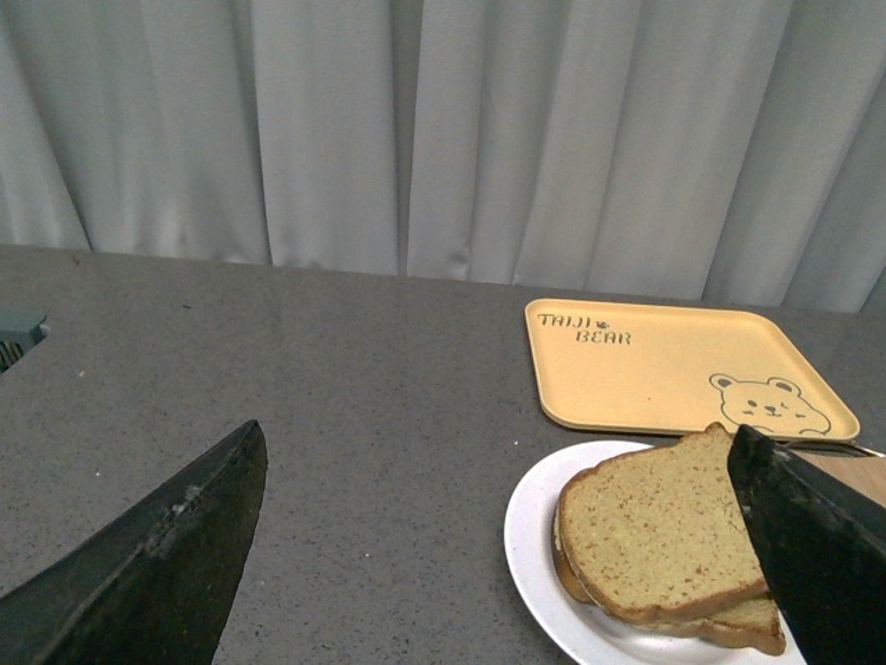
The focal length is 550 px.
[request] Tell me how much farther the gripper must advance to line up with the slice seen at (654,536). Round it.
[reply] Around 0.16 metres forward.
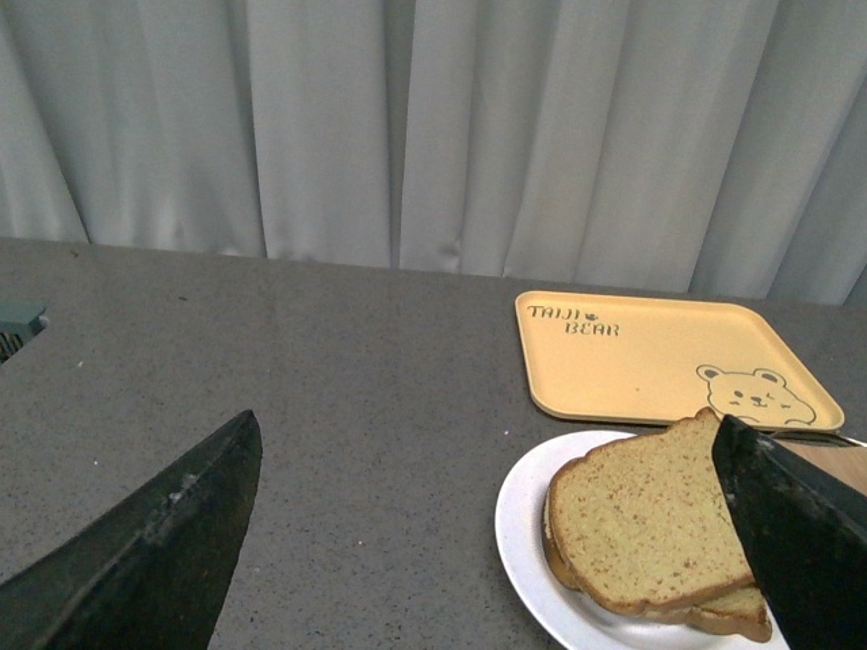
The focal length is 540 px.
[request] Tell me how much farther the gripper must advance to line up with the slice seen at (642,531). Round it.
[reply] Around 0.16 metres forward.
